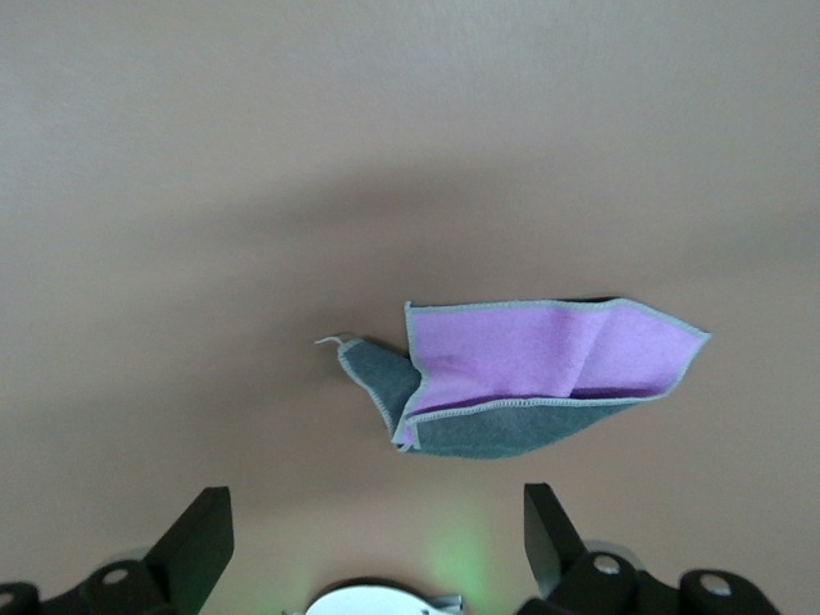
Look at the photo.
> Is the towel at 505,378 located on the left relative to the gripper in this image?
No.
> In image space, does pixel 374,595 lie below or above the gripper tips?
Below.
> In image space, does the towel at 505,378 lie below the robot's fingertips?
No.
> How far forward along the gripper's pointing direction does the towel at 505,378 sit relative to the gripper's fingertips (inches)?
8.7 in forward.
